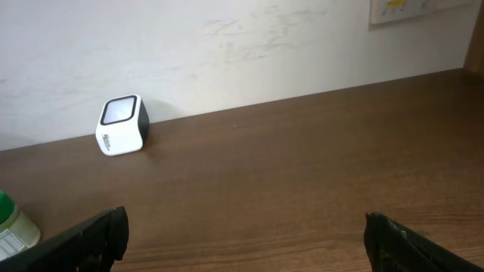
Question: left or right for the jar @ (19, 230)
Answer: left

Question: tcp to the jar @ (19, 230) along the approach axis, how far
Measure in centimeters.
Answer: 15.8

